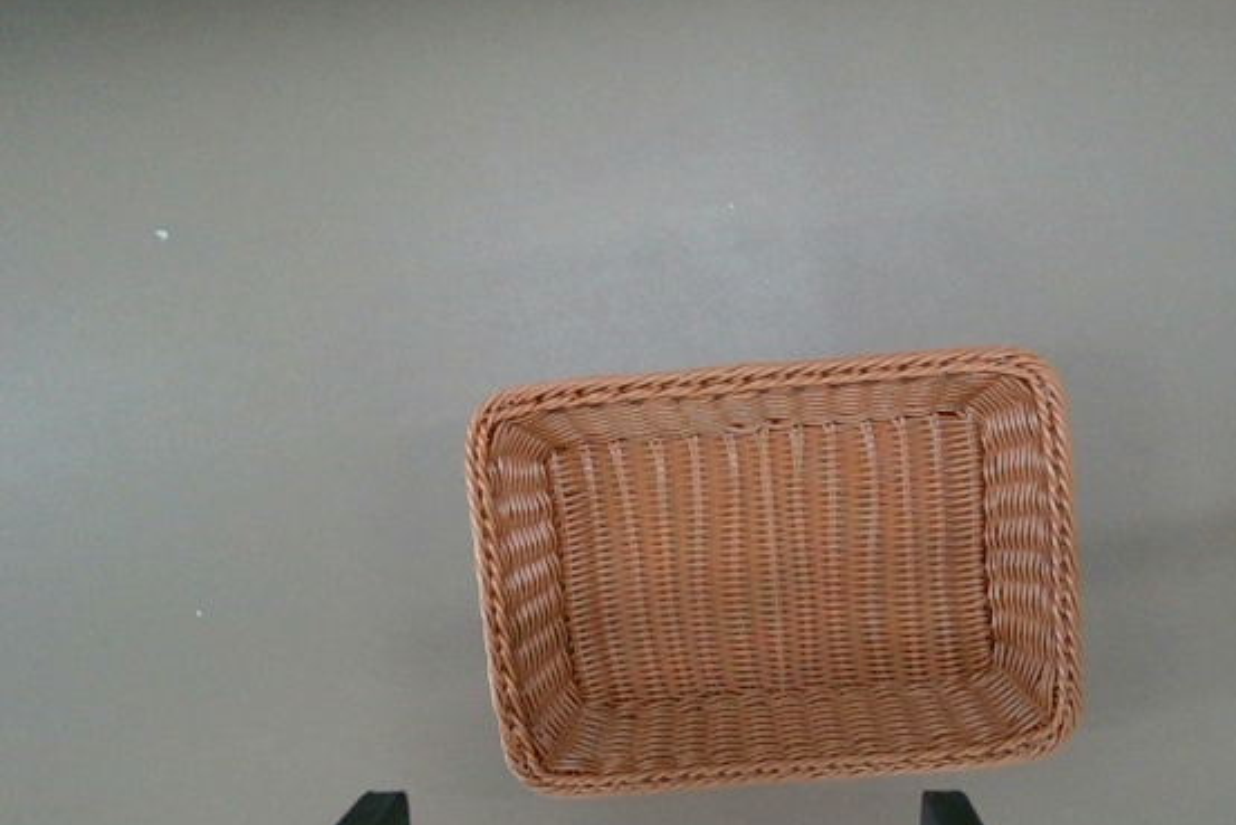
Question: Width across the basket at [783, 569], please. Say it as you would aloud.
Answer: Two hundred thirty-nine millimetres

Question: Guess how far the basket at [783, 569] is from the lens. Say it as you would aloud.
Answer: Five hundred fifty-nine millimetres

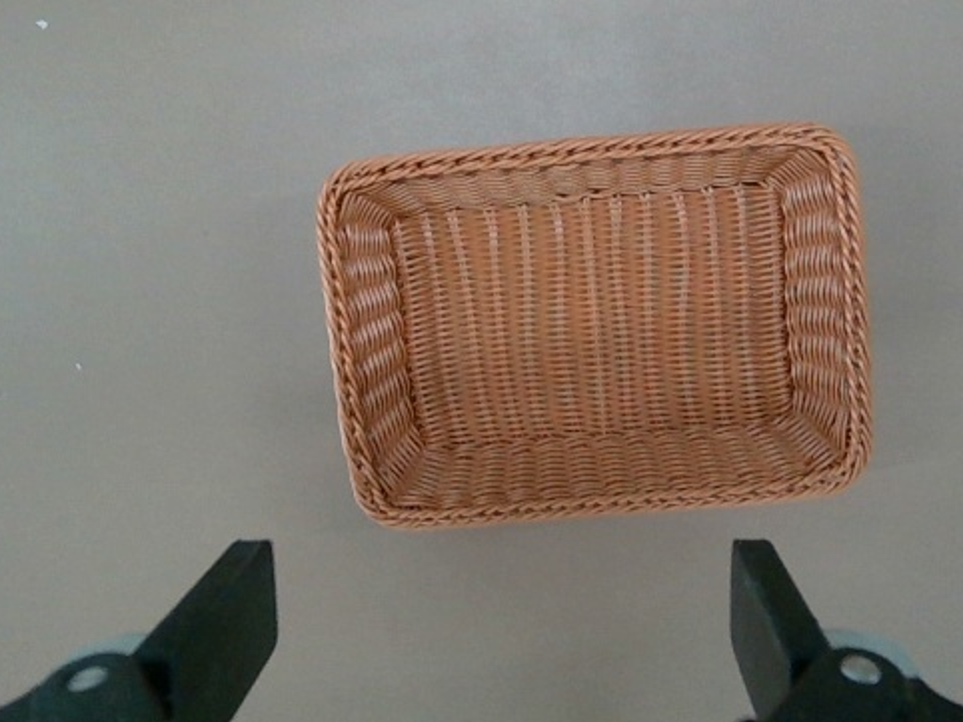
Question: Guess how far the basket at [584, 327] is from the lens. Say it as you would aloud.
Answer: Five hundred fifty-six millimetres

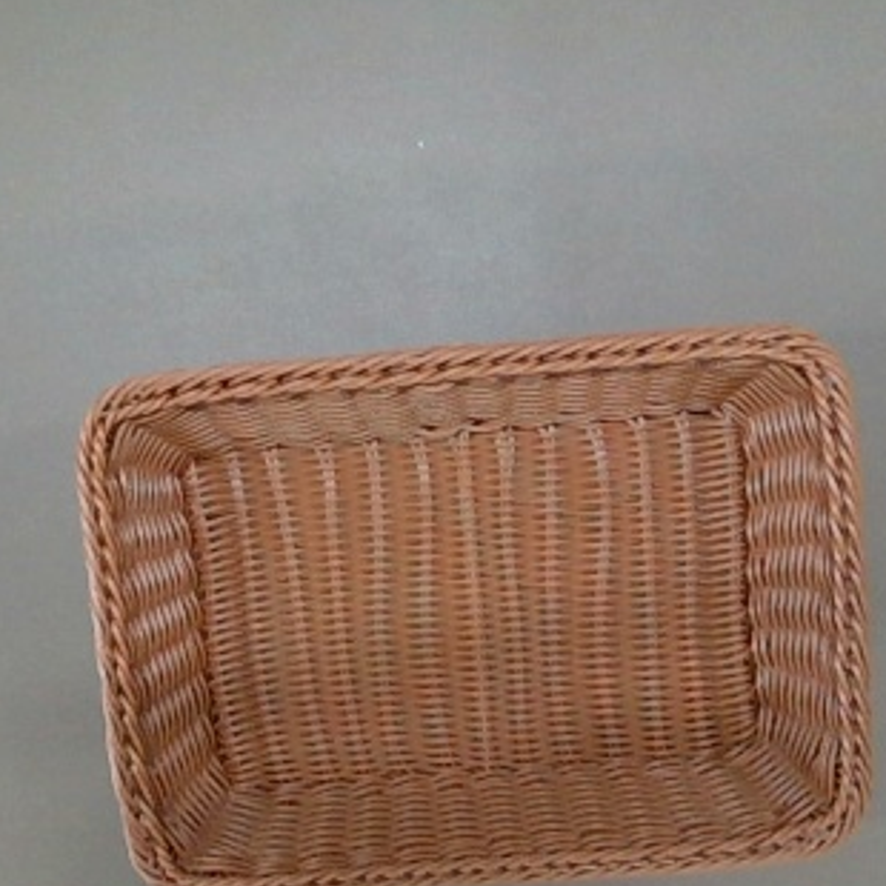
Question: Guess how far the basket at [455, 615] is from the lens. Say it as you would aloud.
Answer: Five hundred fifty-five millimetres

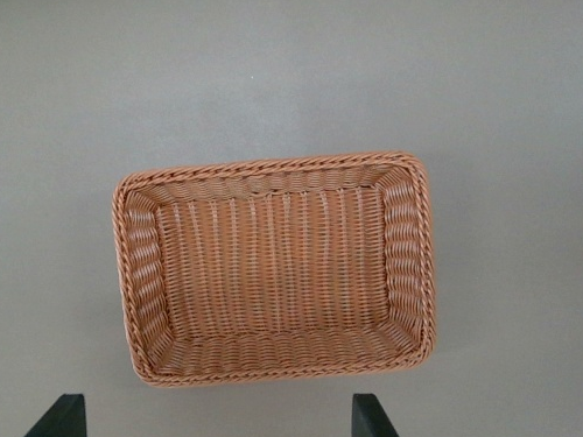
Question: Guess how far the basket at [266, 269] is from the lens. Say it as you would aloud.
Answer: Five hundred fifty-six millimetres

